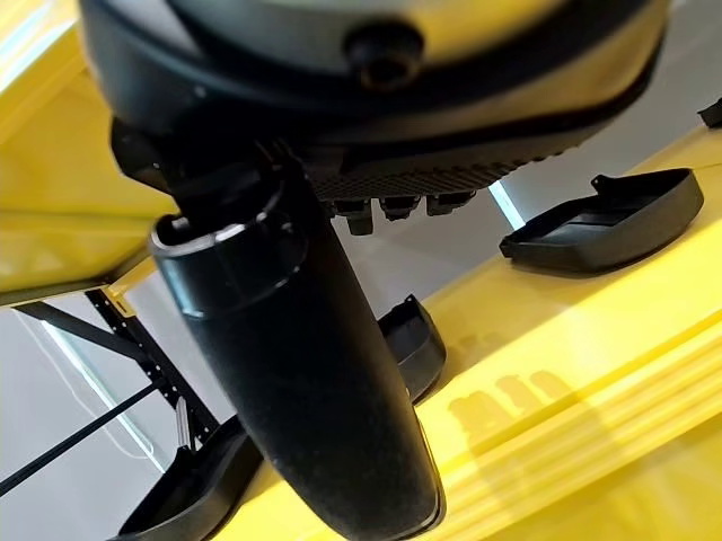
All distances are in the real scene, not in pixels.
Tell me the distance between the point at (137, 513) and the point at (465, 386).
Approx. 41 centimetres
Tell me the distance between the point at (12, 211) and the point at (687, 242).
Approx. 60 centimetres
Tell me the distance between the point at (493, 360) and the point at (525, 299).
Approx. 11 centimetres
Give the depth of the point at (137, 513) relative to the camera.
Approx. 40 centimetres
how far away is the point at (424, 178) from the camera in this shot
Approx. 8 centimetres
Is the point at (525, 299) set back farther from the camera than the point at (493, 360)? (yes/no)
Yes
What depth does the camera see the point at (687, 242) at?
Approx. 28 centimetres
